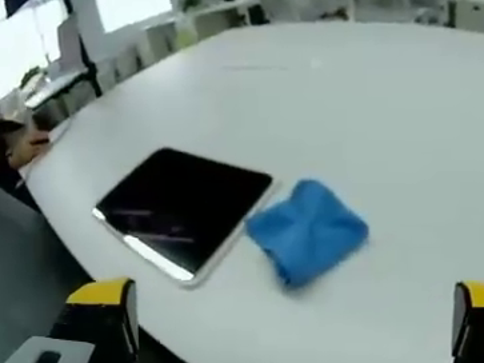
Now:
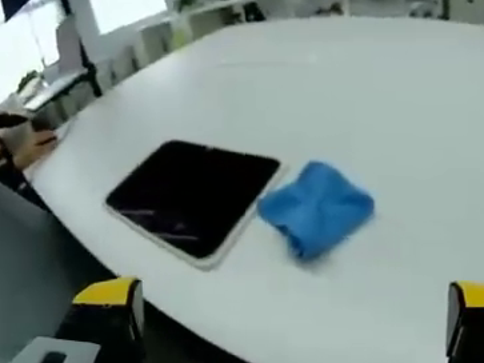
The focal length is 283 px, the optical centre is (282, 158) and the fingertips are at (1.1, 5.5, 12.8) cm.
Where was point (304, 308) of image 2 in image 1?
[289, 337]
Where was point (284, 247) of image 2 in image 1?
[271, 271]
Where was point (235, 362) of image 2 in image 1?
out of view
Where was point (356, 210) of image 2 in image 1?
[349, 234]
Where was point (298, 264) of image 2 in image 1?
[284, 292]
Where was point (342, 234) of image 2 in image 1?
[332, 260]
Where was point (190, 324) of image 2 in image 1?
[172, 345]
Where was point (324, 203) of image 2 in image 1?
[316, 225]
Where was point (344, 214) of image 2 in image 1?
[336, 238]
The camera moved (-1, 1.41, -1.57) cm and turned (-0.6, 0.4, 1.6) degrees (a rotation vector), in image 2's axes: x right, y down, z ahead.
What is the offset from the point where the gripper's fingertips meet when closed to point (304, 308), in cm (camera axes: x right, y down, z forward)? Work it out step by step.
Same point in image 1: (289, 337)
Lens distortion: too large to triangulate
Estimated depth ~ 20.3 cm
Right of the camera ~ 1.8 cm
Down from the camera ~ 12.0 cm
From the fingertips = (right, down, depth) - fingertips = (1.8, 12.0, 20.3) - (1.1, 5.5, 12.8) = (0.7, 6.5, 7.5) cm
Would closing now pinch that exact spot? no
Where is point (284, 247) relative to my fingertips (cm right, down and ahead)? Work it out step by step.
Same point in image 1: (271, 271)
Lens distortion: too large to triangulate
Estimated depth ~ 25.6 cm
Right of the camera ~ 0.2 cm
Down from the camera ~ 8.3 cm
From the fingertips = (right, down, depth) - fingertips = (0.2, 8.3, 25.6) - (1.1, 5.5, 12.8) = (-0.9, 2.8, 12.8) cm
Would closing now pinch that exact spot? no
